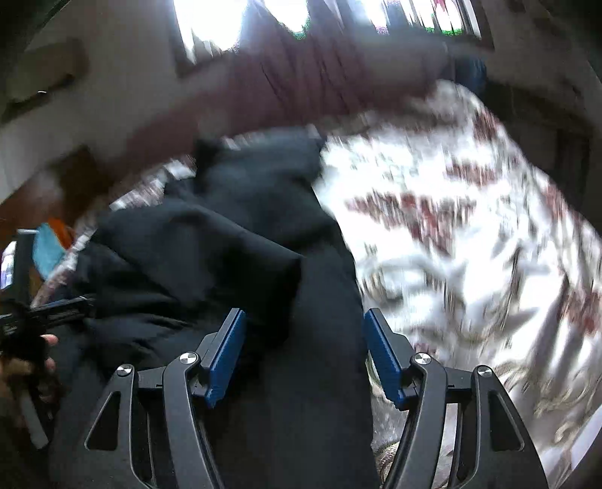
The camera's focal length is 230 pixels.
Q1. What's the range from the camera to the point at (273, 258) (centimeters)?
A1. Roughly 12.6 cm from the viewpoint.

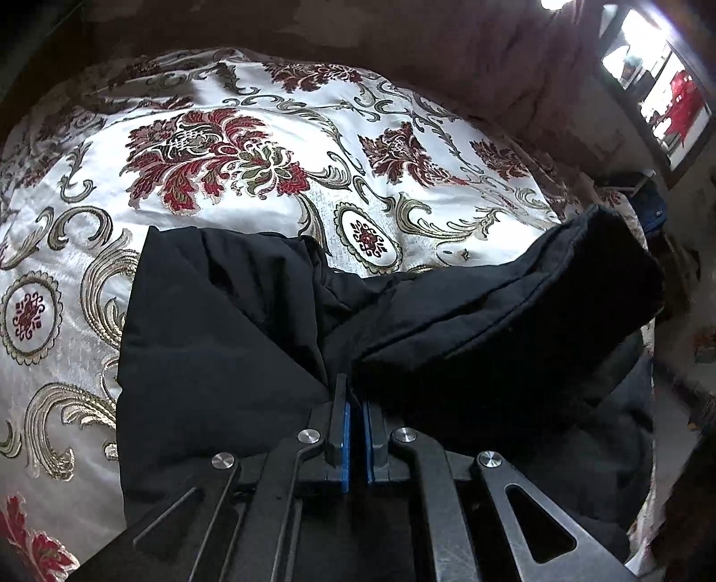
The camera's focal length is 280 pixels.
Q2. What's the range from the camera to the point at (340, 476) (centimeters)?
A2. Roughly 6.3 cm from the viewpoint.

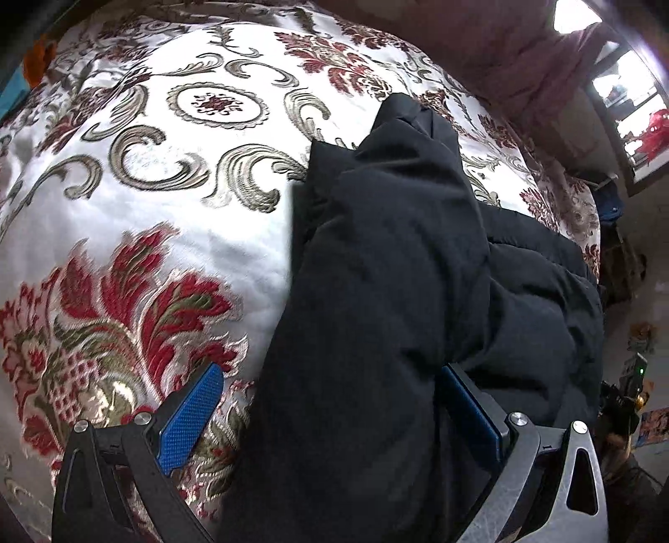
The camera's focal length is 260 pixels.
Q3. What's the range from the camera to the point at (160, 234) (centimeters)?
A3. Roughly 9.7 cm from the viewpoint.

